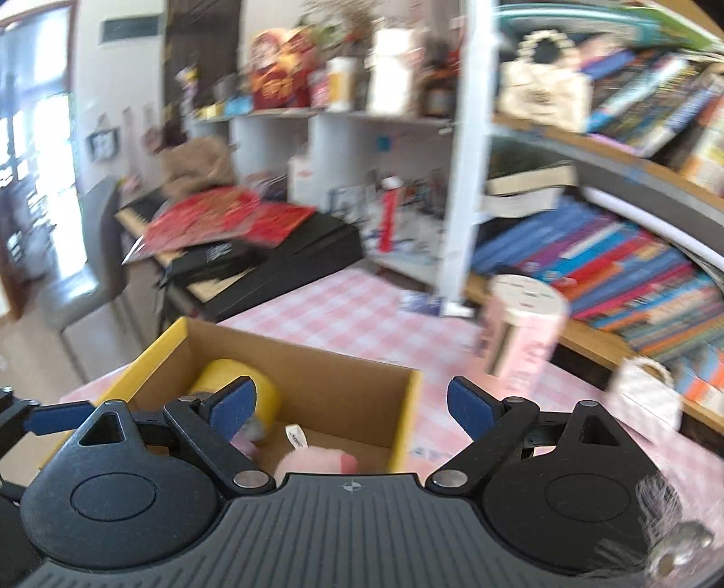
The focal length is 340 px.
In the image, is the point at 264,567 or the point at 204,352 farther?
the point at 204,352

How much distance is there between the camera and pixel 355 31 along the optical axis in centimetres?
56.7

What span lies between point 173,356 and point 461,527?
1.029 ft

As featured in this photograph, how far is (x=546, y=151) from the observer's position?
1.526ft

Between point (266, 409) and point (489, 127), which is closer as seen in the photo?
point (266, 409)

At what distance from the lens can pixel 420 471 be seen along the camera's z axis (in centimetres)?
30.0

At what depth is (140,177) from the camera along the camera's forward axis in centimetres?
194.8

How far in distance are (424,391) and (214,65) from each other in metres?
1.715

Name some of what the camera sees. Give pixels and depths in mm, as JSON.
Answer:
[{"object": "box", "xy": [316, 384], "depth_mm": 295}, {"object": "plush", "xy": [316, 461], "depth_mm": 227}, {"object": "tape", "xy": [264, 391], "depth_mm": 308}]

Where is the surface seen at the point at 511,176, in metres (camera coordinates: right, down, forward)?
(0.246, -0.190, 0.450)

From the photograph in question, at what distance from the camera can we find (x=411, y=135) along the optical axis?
78.4 centimetres

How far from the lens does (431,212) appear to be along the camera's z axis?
70.4cm

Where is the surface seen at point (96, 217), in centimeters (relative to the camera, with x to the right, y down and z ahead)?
(-100.8, -33.0, 103.0)

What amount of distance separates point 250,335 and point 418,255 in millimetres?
498

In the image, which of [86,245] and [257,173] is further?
[86,245]

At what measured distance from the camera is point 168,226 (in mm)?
742

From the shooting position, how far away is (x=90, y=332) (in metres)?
1.510

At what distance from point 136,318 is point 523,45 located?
2.008 metres
